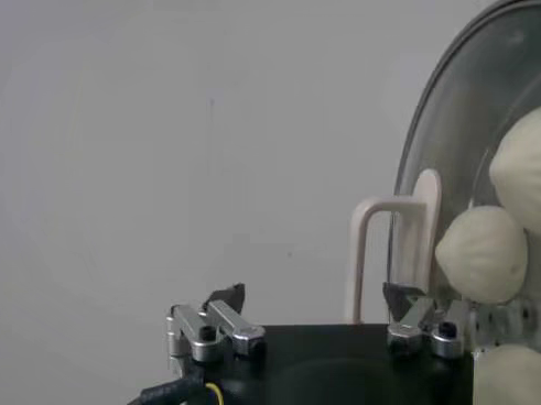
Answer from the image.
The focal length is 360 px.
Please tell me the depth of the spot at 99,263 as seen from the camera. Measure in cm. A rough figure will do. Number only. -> 58
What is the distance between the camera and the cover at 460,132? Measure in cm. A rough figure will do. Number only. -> 28
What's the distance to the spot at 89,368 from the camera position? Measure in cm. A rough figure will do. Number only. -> 59
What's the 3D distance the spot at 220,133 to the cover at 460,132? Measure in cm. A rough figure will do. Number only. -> 36
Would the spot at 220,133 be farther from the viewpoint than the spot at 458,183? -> Yep
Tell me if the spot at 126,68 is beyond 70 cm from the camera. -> Nope
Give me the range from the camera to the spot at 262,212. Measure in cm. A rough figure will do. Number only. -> 56
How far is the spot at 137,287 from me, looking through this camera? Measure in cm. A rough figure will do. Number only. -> 58
